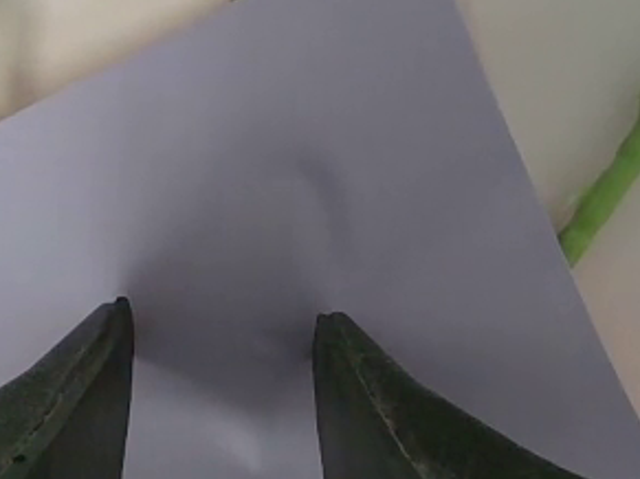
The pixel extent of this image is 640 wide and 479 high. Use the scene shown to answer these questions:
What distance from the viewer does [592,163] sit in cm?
14.2

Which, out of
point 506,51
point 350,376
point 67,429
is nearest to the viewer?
point 67,429

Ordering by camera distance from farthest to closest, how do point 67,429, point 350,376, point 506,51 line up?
point 506,51, point 350,376, point 67,429

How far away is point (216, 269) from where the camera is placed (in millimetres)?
149

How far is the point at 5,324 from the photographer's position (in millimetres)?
154

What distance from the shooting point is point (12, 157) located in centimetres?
14.6

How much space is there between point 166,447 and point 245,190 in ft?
0.168

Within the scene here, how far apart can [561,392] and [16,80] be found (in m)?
0.109

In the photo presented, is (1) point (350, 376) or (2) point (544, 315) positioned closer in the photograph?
(1) point (350, 376)

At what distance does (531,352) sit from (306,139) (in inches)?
2.04

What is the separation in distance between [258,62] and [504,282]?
0.178ft

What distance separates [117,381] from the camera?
126mm

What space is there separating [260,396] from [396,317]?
2.8 cm

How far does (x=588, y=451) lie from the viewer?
153mm

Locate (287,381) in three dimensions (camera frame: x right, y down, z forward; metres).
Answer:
(-0.006, 0.025, 0.154)

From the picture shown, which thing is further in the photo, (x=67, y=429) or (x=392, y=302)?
(x=392, y=302)

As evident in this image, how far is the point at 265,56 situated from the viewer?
0.140 m

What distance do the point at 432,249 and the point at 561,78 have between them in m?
0.034

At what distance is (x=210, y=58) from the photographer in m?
0.140

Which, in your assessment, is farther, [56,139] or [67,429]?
[56,139]

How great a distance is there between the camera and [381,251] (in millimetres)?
146

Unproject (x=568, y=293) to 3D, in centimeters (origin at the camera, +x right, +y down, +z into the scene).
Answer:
(4.0, 0.9, 14.7)

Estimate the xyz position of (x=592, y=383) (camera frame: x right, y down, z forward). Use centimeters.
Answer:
(4.5, 2.4, 15.0)
